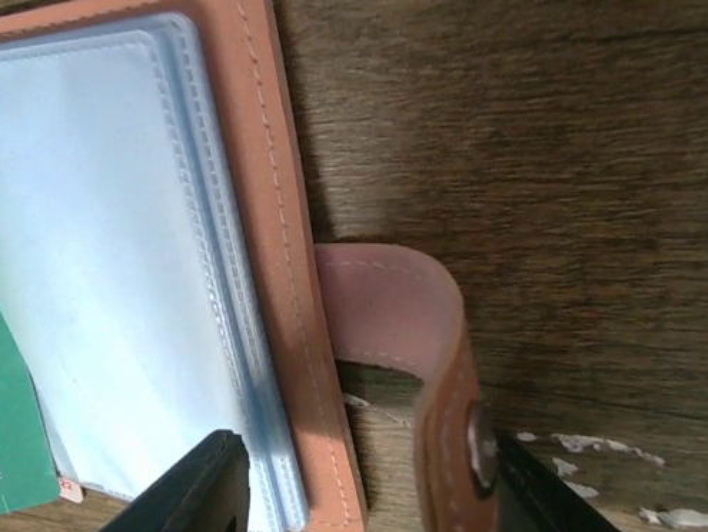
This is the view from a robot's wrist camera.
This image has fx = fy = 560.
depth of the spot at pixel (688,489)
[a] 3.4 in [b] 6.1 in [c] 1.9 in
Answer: [a] 3.4 in
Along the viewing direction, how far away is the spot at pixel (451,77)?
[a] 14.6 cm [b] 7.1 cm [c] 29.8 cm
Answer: [b] 7.1 cm
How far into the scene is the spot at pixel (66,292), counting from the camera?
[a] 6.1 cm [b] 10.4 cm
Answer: [b] 10.4 cm
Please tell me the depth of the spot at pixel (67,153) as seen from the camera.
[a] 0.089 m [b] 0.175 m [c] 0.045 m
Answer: [a] 0.089 m
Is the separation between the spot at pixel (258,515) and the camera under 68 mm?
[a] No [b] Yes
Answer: [a] No
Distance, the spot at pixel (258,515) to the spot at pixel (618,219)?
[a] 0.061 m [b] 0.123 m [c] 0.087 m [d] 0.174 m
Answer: [c] 0.087 m
